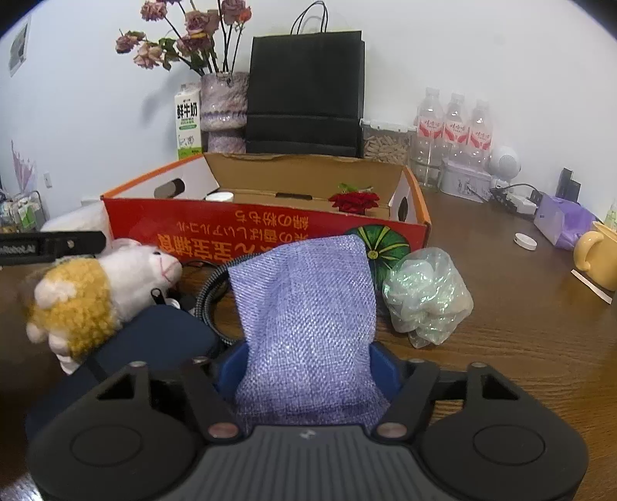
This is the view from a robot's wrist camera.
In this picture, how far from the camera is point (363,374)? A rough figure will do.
0.12 metres
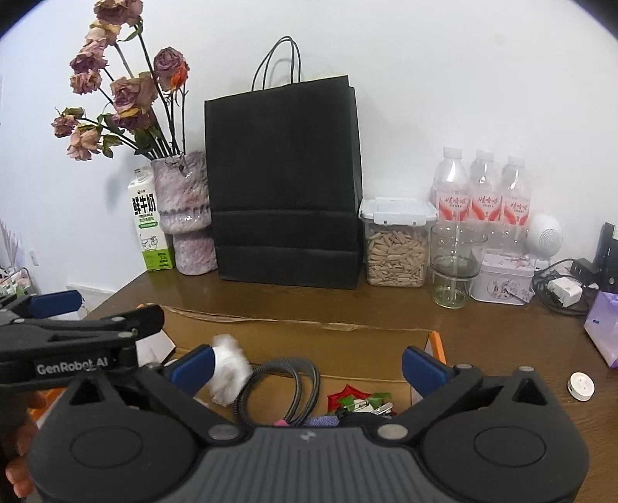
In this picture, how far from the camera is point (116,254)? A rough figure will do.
0.75 metres
